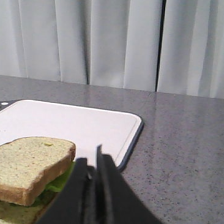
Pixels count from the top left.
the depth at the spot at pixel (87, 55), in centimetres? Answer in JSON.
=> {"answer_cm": 84.5}
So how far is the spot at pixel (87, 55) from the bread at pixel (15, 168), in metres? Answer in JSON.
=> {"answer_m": 0.556}
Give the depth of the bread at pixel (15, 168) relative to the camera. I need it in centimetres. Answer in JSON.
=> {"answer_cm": 33.8}
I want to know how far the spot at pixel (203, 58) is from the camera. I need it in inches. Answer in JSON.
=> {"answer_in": 30.1}
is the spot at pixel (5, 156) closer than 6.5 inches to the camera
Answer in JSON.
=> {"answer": false}
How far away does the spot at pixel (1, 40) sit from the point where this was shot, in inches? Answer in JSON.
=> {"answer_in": 35.1}
